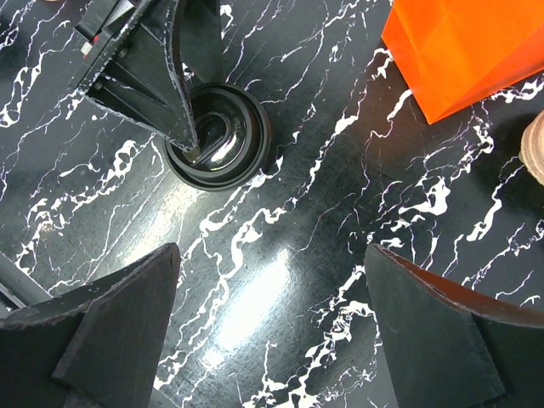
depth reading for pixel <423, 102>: 337 millimetres
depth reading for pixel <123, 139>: 385 millimetres
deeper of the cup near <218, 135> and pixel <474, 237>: pixel <474, 237>
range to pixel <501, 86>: 320 millimetres
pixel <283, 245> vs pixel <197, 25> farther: pixel <283, 245>
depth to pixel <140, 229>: 378 millimetres
